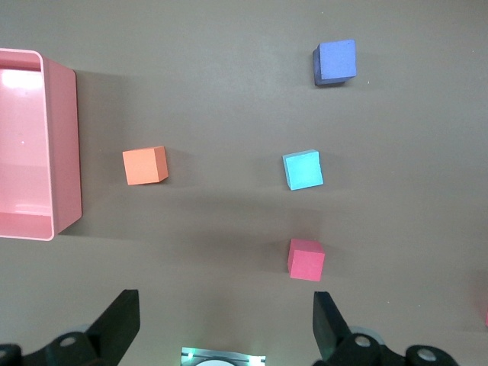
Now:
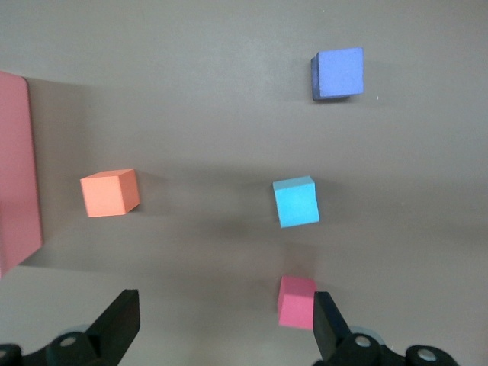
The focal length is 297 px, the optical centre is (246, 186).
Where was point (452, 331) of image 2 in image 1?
[439, 285]
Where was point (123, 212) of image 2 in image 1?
[157, 179]
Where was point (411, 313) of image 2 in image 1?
[403, 270]
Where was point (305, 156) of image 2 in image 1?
[309, 133]
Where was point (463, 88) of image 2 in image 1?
[438, 74]
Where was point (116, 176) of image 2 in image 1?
[152, 149]
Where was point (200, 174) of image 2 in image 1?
[221, 149]
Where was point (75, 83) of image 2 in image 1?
[116, 74]
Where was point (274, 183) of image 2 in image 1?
[284, 155]
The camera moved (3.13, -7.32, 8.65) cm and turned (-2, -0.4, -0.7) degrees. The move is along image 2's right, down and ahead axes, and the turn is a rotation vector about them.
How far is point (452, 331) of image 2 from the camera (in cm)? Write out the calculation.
Same point in image 1: (439, 285)
Lens distortion: small
Without the rotation = (439, 285) rotated by (2, 0.4, 0.7) degrees = (439, 276)
Parallax in y = 276 - 331 = -55 px
Pixels from centre = 276 - 186 = 90 px
Depth = (focal length * move down - pixels from centre * move ahead) / parallax = (297 * (-7.32) - 90 * 8.65) / (-55) = (-2174.04 - 778.5) / (-55) = -2952.54 / (-55) = 53.7 cm
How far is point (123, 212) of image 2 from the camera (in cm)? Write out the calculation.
Same point in image 1: (157, 179)
Lens distortion: small
Without the rotation = (157, 179) rotated by (2, 0.4, 0.7) degrees = (159, 168)
Parallax in y = 168 - 212 = -44 px
Pixels from centre = 168 - 186 = -18 px
Depth = (focal length * move down - pixels from centre * move ahead) / parallax = (297 * (-7.32) - (-18) * 8.65) / (-44) = (-2174.04 - (-155.7)) / (-44) = -2018.34 / (-44) = 45.9 cm
